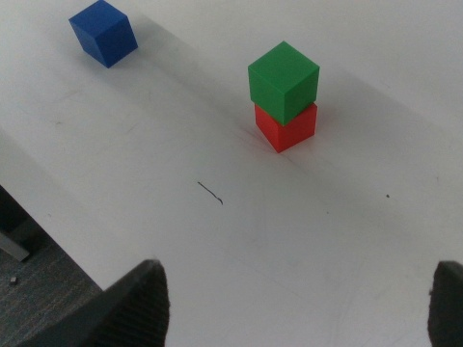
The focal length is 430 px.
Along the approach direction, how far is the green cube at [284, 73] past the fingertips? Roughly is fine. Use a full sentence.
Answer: Counting only the direction the gripper points, the green cube at [284, 73] is ahead of the jaw tips by 0.32 metres.
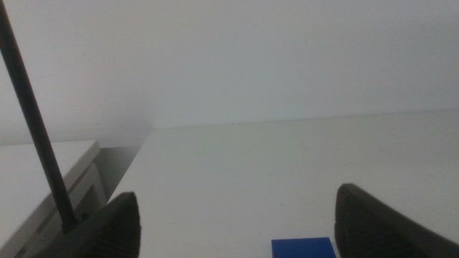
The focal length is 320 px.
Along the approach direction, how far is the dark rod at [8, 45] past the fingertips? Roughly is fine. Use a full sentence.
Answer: Counting only the direction the gripper points, the dark rod at [8, 45] is ahead of the jaw tips by 0.27 metres.
